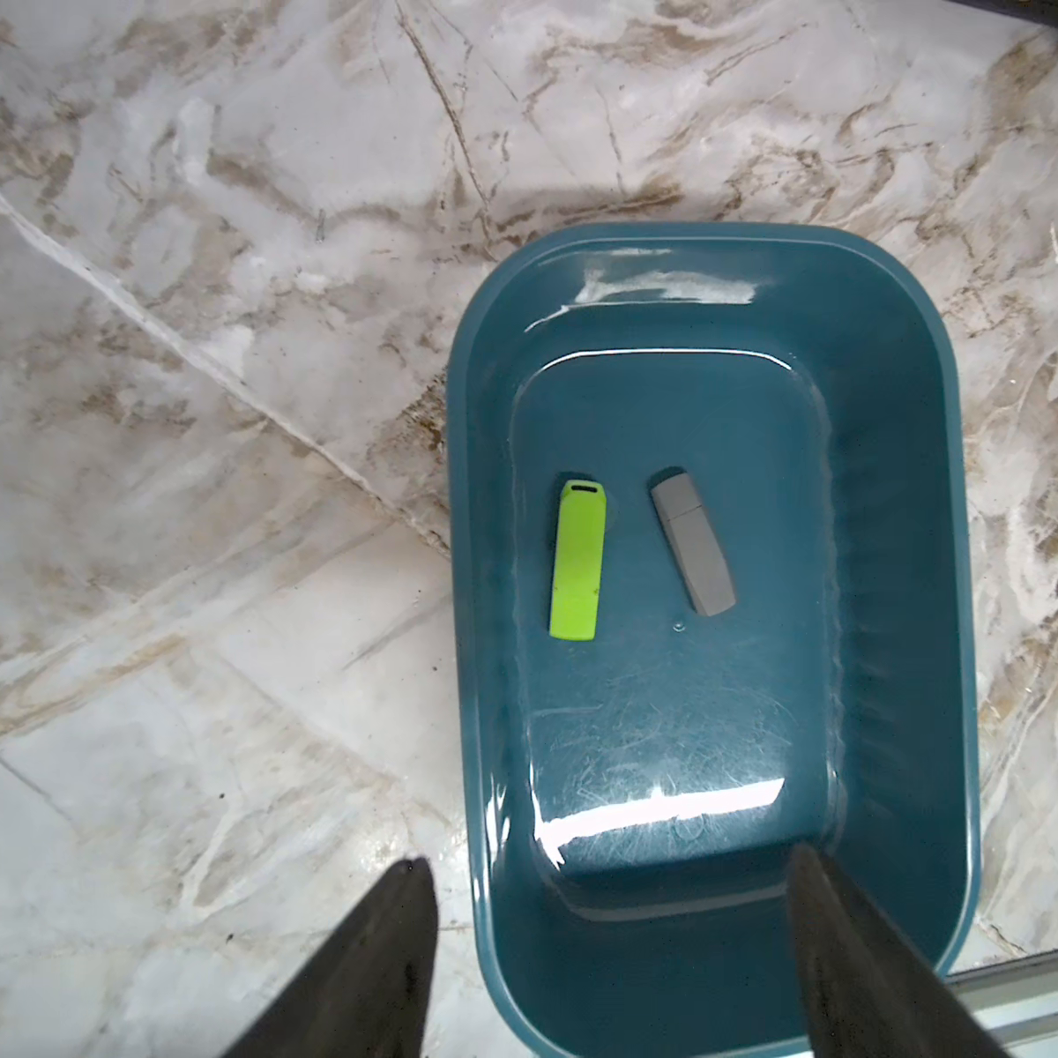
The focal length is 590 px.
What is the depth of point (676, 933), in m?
0.221
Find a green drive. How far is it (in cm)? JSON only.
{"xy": [580, 562], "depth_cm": 22.9}
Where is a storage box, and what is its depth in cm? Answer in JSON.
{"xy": [912, 548], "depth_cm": 22.6}
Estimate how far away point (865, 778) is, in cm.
24.7
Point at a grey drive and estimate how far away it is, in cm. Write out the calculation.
Pixel: (692, 541)
Opposite edges: (667, 477), (720, 612)
Apparent size = sqrt((720 - 667)^2 + (612 - 477)^2) = 145 px
True size ≈ 5.5 cm
Depth = focal length * true size / apparent size = 590 * 5.5 / 145 = 22.4 cm
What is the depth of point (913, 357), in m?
0.217
